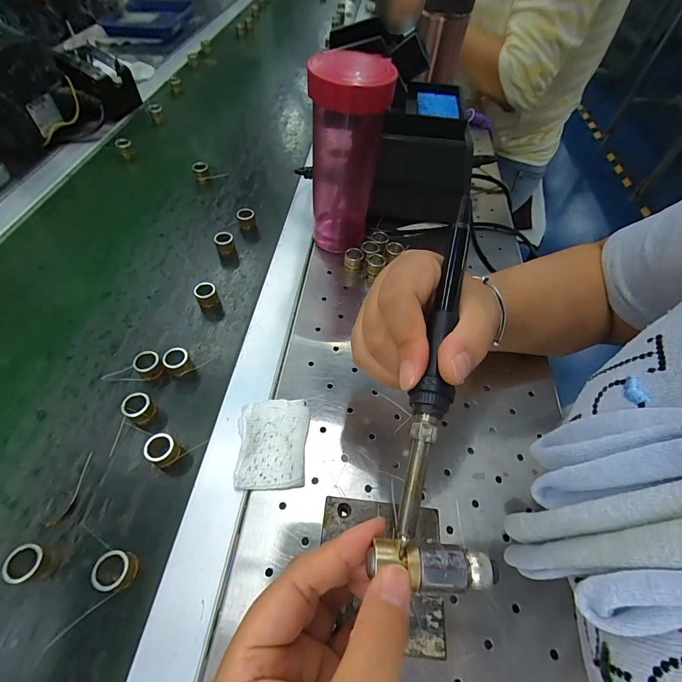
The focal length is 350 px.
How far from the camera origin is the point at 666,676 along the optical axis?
0.124m

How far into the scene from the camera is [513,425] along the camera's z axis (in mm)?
295

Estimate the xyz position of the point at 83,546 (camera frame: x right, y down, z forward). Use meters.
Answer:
(-0.168, 0.134, 0.231)

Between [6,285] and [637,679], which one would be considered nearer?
[637,679]

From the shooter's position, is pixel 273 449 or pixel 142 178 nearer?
pixel 273 449

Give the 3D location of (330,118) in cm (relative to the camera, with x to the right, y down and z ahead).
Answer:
(-0.9, -18.7, 29.7)

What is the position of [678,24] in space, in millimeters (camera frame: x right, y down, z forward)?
(1648, -1546, 1730)

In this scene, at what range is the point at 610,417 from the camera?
17.0 centimetres

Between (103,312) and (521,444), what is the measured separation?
0.394 m

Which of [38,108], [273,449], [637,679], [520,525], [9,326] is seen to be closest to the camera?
[637,679]

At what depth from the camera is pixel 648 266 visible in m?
0.251

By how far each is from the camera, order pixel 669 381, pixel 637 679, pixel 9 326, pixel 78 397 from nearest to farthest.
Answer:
pixel 637 679 < pixel 669 381 < pixel 78 397 < pixel 9 326

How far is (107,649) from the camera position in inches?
8.03

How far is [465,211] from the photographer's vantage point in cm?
23.4

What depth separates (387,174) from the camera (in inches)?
15.13

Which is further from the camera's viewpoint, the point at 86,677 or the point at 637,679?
the point at 86,677

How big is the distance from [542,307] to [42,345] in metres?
0.425

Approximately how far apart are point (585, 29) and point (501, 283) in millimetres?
632

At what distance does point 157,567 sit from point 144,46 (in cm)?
111.0

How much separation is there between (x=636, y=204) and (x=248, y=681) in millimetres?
2529

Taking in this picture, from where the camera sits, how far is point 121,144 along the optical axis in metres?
0.503

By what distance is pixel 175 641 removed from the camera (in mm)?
201

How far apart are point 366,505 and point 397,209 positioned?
330 millimetres
